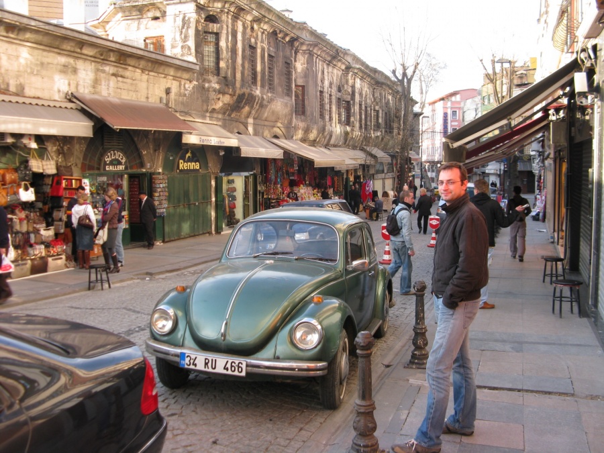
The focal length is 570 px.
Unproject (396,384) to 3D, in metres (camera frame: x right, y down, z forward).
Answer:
(0.99, 1.66, 5.99)

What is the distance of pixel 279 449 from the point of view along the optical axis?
14.9 ft

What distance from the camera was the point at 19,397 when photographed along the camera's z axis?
2535 millimetres

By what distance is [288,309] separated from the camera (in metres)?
5.11

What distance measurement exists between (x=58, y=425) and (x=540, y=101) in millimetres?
9298

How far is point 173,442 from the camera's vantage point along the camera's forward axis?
462 cm

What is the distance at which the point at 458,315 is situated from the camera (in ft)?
13.6

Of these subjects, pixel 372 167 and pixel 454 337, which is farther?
pixel 372 167

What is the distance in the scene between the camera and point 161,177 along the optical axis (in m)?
17.9

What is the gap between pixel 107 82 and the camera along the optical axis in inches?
626

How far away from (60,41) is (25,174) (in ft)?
11.7

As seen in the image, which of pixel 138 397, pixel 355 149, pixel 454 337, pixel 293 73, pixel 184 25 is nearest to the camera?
pixel 138 397

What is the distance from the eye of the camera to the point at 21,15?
41.4 feet

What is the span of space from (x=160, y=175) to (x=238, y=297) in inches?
531

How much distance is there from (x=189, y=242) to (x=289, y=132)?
38.1 feet

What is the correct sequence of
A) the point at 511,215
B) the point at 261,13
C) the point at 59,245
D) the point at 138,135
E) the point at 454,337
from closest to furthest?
the point at 454,337 → the point at 511,215 → the point at 59,245 → the point at 138,135 → the point at 261,13

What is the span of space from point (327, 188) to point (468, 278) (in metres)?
29.7

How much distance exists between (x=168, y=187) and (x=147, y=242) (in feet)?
7.27

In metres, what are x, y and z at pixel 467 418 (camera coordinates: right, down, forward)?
(1.33, 1.54, 4.58)

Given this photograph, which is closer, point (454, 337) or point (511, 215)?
point (454, 337)

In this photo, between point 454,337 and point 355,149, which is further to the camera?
point 355,149

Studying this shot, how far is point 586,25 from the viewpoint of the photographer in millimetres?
7762

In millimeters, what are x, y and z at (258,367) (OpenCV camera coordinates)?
(-368, 1179, 4762)
